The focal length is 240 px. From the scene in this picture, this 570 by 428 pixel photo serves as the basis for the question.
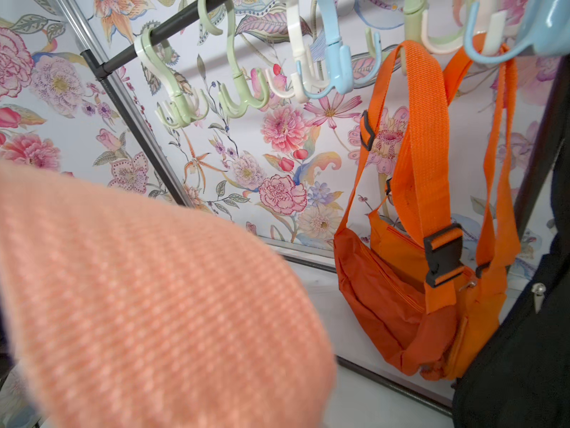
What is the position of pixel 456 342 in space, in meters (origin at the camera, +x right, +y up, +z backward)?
(0.226, -0.160, -0.360)

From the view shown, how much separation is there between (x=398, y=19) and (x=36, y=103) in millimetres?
788

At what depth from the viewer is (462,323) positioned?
34.6 centimetres

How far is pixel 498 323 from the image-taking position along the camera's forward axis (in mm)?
332

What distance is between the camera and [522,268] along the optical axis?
1.720ft

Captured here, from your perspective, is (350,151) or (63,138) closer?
(350,151)

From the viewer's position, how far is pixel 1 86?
45.0 cm

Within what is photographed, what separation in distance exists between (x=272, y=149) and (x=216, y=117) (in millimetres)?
171

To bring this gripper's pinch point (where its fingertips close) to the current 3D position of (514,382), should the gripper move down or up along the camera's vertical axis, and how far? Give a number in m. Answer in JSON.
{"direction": "down", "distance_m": 0.139}

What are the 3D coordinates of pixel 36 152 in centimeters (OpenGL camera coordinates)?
(-62.4, 14.3, -51.9)

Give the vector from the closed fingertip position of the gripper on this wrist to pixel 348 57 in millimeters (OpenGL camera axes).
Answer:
(72, 190, -142)

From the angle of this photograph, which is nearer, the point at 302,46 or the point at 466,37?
the point at 466,37

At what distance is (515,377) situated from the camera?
1.079 ft

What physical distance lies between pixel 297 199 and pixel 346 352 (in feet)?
1.127

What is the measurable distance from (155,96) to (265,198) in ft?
1.372

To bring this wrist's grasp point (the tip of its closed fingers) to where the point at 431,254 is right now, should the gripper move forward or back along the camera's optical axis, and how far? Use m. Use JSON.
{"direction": "forward", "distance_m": 0.181}

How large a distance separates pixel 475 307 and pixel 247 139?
51.2 cm

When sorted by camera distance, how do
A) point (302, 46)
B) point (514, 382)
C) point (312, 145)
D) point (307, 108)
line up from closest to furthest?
point (302, 46)
point (514, 382)
point (307, 108)
point (312, 145)

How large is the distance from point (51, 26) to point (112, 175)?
370mm

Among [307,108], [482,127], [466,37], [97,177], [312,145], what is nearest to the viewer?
[466,37]

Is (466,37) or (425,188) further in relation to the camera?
(425,188)

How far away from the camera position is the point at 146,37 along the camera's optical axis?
297 millimetres

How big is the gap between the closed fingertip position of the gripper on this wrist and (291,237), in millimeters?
669

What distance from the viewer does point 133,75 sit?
2.017ft

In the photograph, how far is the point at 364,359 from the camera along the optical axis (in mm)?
488

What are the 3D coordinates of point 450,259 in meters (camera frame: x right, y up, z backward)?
(0.178, -0.046, -0.288)

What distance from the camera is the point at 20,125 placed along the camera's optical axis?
0.485 metres
